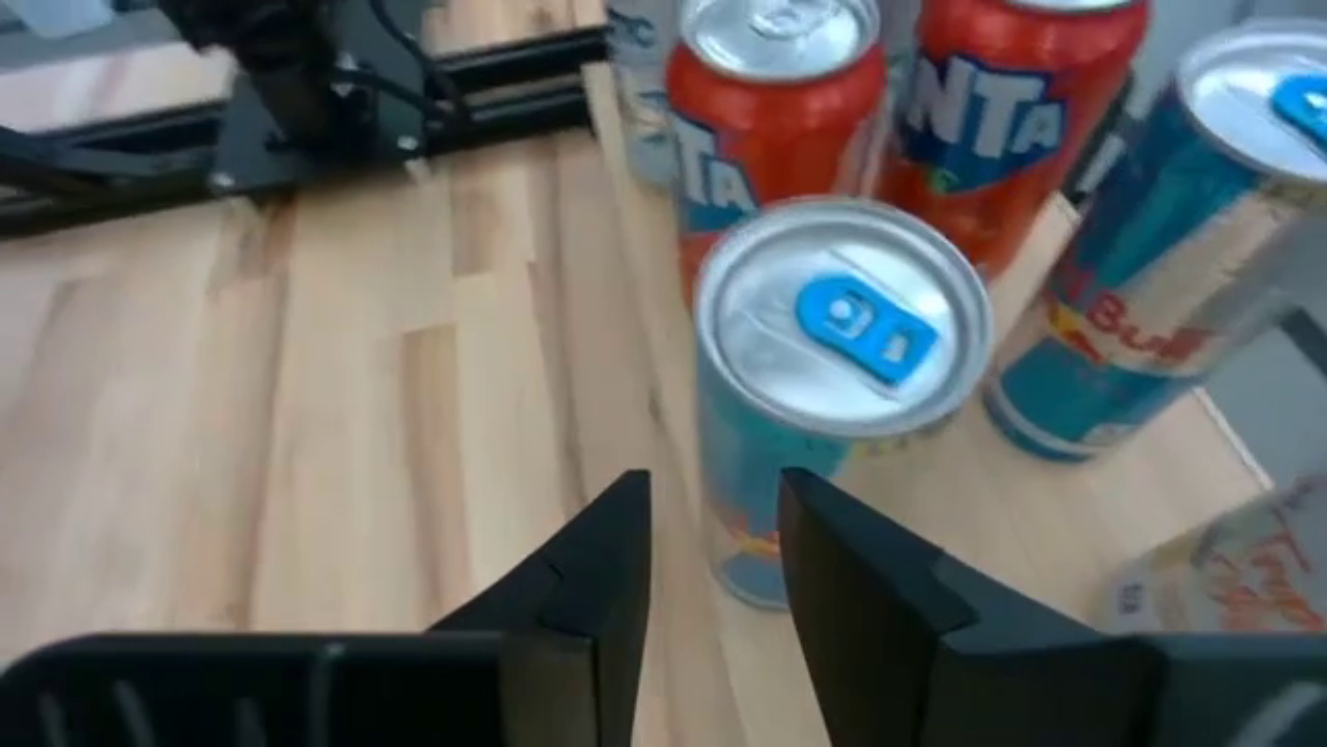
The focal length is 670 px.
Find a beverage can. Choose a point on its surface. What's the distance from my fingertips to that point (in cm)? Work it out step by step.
Where the fingertips would meet: at (723, 490), depth ≈ 10.9 cm
Beverage can: at (1021, 71), depth ≈ 19.1 cm
Forward = object depth - fingertip depth = 19.1 - 10.9 = 8.2 cm
Right of the fingertips ≈ 9.4 cm
Down from the fingertips ≈ -10.6 cm
Straight-line distance = √(forward² + right² + down²) = √(8.2² + 9.4² + (-10.6)²) = 16.4 cm
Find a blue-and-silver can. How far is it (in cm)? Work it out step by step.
Position in the image: (840, 293)
Edge pixels: (697, 292), (880, 451)
Apparent size = √((880 - 697)² + (451 - 292)²) = 242 px
Actual size ≈ 4.2 cm
Distance = focal length × actual size / apparent size = 670 × 4.2 / 242 = 11.6 cm
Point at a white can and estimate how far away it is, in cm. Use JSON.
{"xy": [1232, 579], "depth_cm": 15.5}
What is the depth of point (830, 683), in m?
0.082
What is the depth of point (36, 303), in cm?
37.9
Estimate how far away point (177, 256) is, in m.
0.391
